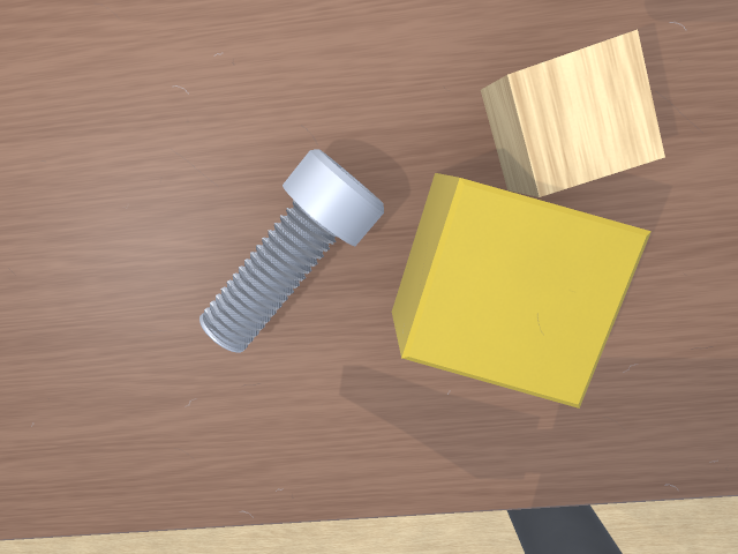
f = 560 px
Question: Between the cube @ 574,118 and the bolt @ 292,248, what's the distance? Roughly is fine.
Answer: ~9 cm

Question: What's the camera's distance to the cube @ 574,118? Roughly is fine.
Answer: ~16 cm

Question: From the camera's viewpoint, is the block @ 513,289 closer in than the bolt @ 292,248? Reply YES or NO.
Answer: YES

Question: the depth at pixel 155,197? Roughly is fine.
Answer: ~20 cm

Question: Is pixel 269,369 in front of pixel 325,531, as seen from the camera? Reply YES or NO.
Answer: YES

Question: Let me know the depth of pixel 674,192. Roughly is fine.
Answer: ~20 cm

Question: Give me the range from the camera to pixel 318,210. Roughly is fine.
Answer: ~17 cm

